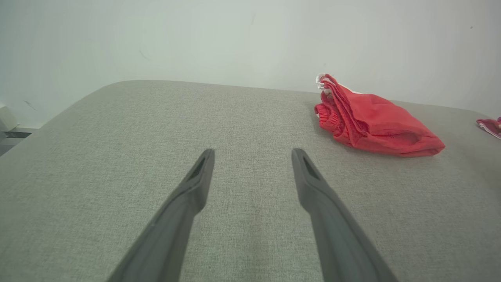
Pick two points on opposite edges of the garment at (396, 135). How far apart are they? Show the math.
Physical span ≈ 18.3 cm
Endpoints: (321, 103), (437, 153)
Span in the image = sqrt((437 - 321)^2 + (153 - 103)^2) = 126 px
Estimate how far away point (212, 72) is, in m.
0.595
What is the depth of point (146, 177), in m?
0.215
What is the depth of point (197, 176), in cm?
8.7
